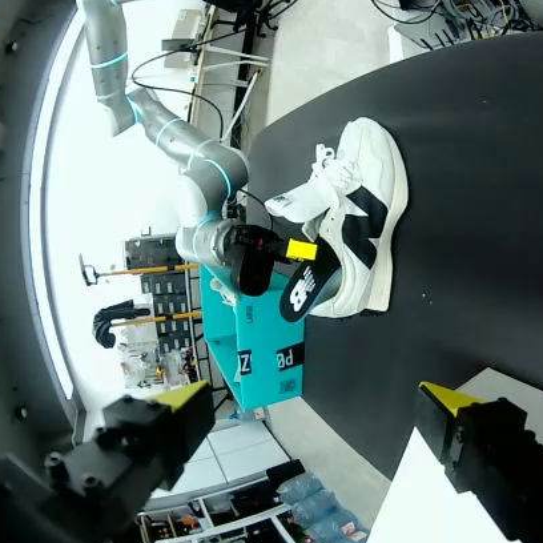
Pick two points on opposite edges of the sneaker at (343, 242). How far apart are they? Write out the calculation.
Physical span ≈ 22.2 cm
Edge pixels: (330, 151), (354, 313)
Span in pixels = √((354 - 330)² + (313 - 151)²) = 164 px
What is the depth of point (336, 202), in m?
0.33
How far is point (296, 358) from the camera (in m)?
0.63
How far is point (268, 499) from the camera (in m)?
2.29
